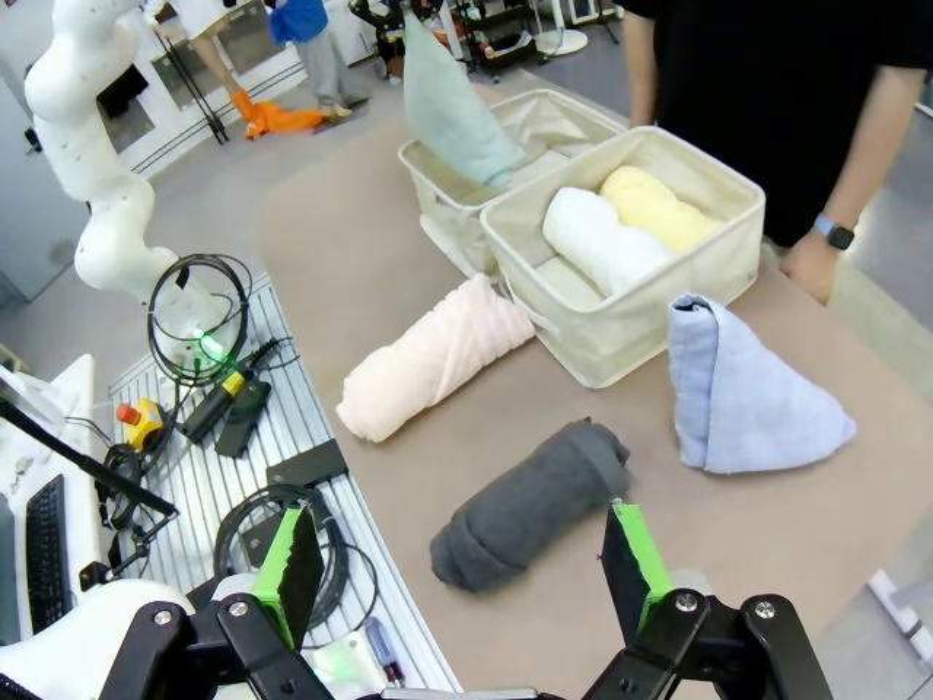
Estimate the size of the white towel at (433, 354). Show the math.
Actual size: about 24.0 cm
Opposite edges: (341, 419), (509, 301)
Size in pixels = sqrt((509 - 341)^2 + (419 - 301)^2) = 205 px
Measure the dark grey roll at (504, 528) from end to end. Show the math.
Actual size: about 21.1 cm
Opposite edges: (440, 578), (618, 441)
Size in pixels = sqrt((618 - 440)^2 + (578 - 441)^2) = 225 px
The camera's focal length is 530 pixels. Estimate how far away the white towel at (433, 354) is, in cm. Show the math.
Distance from the camera = focal length * actual size / size in pixels = 530 * 24.0 / 205 = 62.0 cm
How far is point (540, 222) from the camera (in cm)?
66.3
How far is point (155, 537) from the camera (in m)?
0.727
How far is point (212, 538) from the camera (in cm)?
77.2
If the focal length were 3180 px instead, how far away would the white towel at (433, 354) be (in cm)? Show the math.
Distance from the camera = focal length * actual size / size in pixels = 3180 * 24.0 / 205 = 372.3 cm
